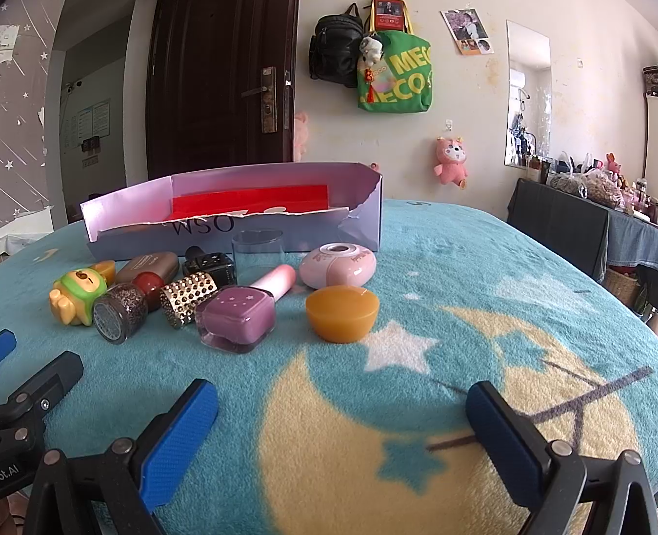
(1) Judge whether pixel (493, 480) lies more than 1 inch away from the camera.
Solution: Yes.
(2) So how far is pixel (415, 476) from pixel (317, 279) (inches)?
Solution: 5.1 inches.
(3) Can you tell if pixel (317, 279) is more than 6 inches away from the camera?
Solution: Yes.
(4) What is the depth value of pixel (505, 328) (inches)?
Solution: 5.9 inches.
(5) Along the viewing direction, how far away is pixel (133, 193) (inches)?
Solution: 13.3 inches.
